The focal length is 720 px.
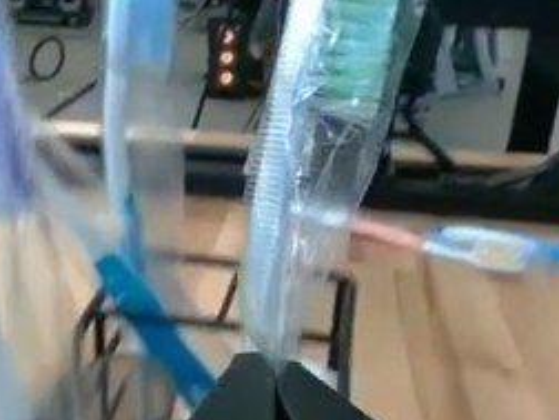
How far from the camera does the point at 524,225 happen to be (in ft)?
1.842

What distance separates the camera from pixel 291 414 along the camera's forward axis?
0.085 m

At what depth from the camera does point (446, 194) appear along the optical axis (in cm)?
56.8

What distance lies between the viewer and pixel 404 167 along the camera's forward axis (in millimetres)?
595

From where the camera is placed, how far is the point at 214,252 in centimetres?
49.3

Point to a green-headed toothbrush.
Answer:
(327, 58)

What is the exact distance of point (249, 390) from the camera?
92 mm

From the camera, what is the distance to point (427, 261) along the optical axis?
50.3 cm

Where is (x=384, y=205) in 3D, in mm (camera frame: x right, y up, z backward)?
(81, 2, -576)

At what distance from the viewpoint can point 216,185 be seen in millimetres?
577

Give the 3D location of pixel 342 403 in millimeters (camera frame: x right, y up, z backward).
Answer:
(8, -24, -88)
